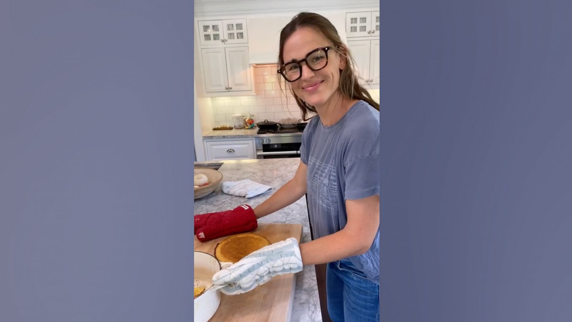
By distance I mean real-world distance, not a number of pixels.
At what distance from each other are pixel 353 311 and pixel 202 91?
10.0 ft

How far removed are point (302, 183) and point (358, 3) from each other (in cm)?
265

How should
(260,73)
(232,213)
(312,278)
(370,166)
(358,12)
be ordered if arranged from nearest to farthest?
(370,166) < (312,278) < (232,213) < (358,12) < (260,73)

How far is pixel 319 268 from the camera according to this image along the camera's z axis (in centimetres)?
116

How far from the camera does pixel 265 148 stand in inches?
121

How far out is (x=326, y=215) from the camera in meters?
0.84

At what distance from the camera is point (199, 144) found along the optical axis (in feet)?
10.4

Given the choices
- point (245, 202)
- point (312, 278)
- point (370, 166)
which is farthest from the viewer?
point (245, 202)

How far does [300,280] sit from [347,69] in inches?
23.9

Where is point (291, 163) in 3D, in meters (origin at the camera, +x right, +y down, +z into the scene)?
(0.03, 0.01, 1.78)

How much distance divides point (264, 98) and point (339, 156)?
9.69 feet

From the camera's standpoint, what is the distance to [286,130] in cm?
305

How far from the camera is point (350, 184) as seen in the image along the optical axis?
2.23 feet

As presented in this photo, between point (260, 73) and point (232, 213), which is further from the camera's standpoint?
point (260, 73)

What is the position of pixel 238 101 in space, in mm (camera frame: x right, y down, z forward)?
(-590, -743, 3582)

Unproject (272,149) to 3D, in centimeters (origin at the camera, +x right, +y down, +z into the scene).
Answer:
(-14, -12, 305)

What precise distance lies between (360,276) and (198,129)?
2753 mm

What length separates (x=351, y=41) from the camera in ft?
10.00

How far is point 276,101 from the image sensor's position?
358 cm

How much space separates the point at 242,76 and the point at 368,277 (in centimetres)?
291

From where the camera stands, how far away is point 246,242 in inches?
33.6

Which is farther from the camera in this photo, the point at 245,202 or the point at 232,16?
the point at 232,16

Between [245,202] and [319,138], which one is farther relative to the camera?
[245,202]
